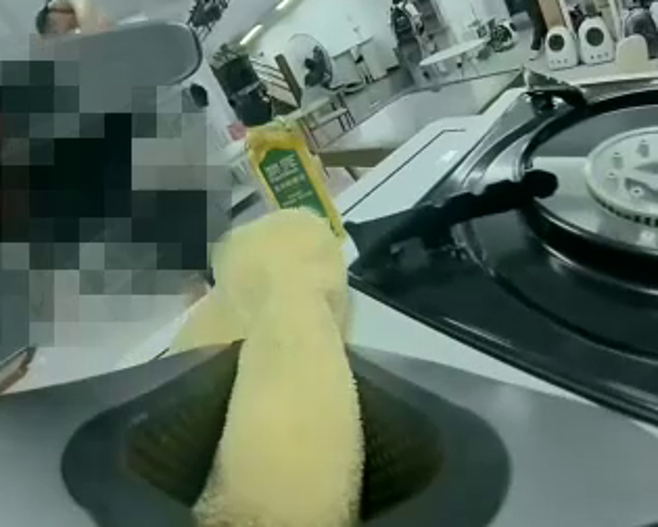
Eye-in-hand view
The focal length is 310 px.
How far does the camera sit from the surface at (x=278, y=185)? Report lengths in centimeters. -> 26.5 cm
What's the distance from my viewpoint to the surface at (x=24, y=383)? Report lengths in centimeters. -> 213.8 cm
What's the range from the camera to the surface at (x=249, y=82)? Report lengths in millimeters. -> 223 mm
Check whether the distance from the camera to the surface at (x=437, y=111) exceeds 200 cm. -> nope
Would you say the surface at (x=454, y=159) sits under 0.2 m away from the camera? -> nope
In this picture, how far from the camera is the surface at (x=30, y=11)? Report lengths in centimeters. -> 161.5 cm
